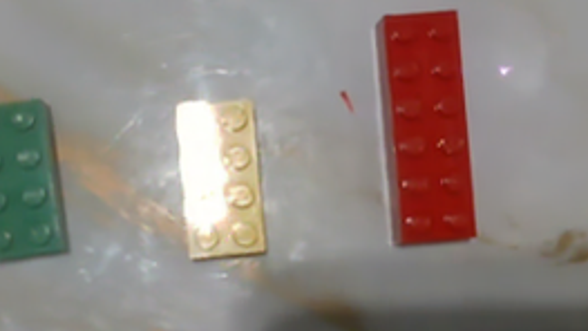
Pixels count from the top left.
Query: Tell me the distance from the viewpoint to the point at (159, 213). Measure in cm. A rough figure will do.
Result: 22 centimetres
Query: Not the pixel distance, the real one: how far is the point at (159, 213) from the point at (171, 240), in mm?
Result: 6 millimetres
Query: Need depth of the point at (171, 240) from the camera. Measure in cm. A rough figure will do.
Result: 22 centimetres
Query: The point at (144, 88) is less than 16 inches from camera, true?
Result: yes
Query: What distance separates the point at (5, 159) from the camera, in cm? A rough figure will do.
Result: 21 centimetres
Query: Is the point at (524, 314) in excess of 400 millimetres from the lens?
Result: no
